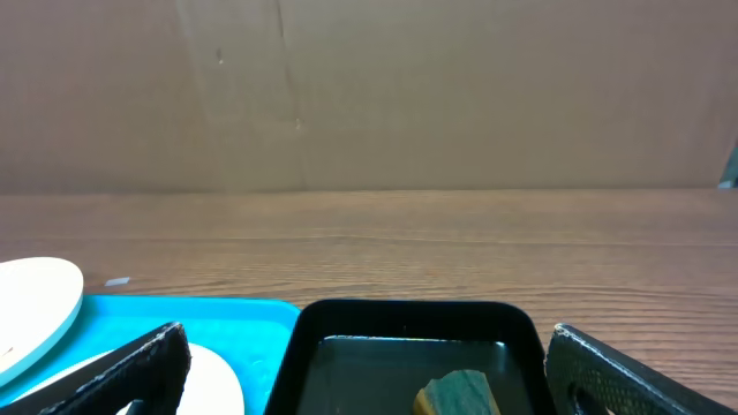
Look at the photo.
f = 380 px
gripper approach offset of the blue tray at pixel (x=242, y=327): 0.201 meters
hand lateral shift for the blue tray: left by 0.118 meters
